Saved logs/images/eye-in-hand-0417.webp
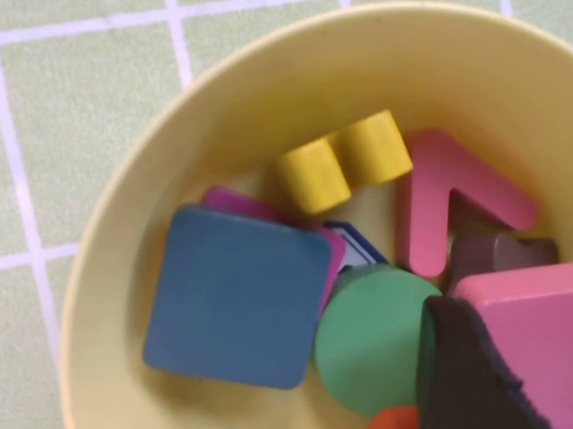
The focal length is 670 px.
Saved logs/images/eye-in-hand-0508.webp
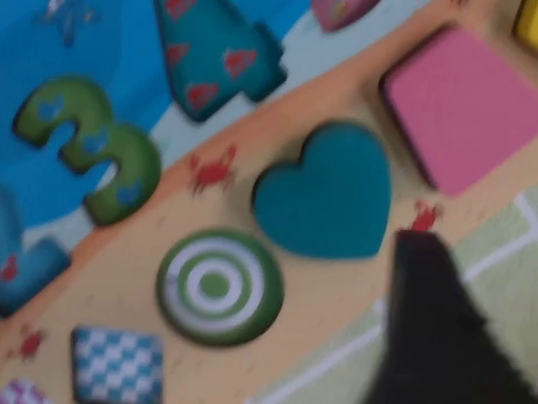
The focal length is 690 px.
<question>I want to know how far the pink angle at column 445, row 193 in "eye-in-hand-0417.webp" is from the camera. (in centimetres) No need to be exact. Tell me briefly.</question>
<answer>About 15 cm.</answer>
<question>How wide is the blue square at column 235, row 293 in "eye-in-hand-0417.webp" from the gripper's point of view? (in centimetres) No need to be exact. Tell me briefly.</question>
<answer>I'd say 3 cm.</answer>
